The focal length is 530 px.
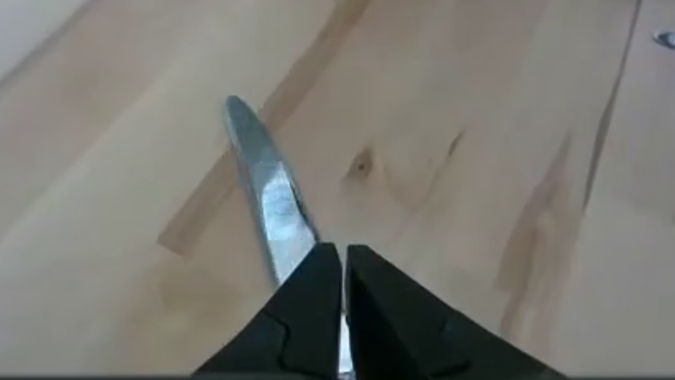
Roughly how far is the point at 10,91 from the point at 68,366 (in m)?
0.113

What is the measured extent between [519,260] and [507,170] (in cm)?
3.9

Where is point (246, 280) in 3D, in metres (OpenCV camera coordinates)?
(-0.031, 0.030, 0.177)

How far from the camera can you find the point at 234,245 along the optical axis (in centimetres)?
18.3

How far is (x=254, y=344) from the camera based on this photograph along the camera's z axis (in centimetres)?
6.4

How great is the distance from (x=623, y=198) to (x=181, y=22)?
19.9cm

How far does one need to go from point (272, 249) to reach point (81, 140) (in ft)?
0.276

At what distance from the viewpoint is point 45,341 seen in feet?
0.514

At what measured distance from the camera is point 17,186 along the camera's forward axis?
0.179 m

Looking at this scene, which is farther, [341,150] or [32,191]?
[341,150]

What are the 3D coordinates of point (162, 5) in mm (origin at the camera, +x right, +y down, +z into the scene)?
(-80, -84, 234)

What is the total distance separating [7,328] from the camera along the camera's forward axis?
0.156 meters

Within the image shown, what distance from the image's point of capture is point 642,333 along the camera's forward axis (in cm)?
19.3

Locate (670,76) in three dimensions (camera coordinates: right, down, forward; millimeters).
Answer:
(158, -54, 264)

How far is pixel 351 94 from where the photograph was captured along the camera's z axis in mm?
225

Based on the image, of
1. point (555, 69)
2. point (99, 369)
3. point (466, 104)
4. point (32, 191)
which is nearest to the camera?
point (99, 369)

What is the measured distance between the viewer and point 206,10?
237 millimetres

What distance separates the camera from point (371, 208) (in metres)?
0.199

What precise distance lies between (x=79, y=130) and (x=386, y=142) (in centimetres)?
11.9

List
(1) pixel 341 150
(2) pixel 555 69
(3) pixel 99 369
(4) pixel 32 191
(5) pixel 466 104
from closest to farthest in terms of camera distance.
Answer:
(3) pixel 99 369 → (4) pixel 32 191 → (1) pixel 341 150 → (5) pixel 466 104 → (2) pixel 555 69

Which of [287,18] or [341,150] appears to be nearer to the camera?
[341,150]

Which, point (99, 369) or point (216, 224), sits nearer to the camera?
point (99, 369)

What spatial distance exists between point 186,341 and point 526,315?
114 millimetres
